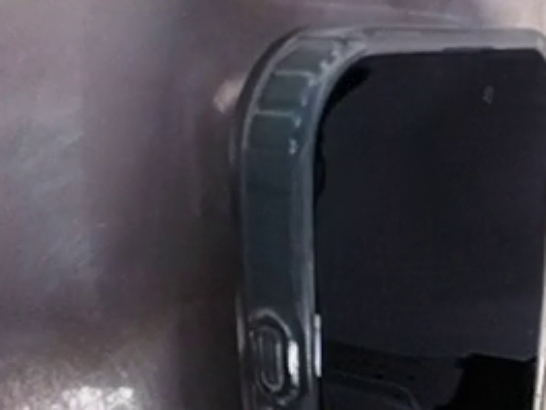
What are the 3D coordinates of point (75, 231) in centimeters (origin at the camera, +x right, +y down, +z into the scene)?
(-2.2, 0.3, 7.9)

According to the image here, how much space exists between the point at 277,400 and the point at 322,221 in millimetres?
22

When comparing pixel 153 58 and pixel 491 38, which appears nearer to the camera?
pixel 153 58

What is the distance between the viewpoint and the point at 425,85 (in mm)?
93

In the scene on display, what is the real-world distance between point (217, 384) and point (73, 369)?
0.022 metres

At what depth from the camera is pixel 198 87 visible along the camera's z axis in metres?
0.087

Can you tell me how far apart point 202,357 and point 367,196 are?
0.030 m

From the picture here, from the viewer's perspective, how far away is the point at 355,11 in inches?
4.05

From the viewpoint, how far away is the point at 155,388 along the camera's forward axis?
8.9 cm

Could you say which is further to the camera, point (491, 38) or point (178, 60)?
point (491, 38)

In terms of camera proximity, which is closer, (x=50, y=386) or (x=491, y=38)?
(x=50, y=386)

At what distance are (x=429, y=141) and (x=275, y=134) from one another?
0.089 feet

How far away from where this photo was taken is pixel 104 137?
8.0 centimetres

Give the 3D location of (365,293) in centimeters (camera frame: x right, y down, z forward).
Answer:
(1.1, 1.1, 9.0)

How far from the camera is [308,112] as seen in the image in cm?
7.8

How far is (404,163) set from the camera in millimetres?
92

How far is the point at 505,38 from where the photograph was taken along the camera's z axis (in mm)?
108

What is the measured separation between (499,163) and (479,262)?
0.016 metres

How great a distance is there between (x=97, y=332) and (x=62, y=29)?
34 millimetres

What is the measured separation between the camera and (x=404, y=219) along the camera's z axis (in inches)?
3.69

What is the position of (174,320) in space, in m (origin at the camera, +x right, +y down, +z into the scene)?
(-0.012, 0.014, 0.090)
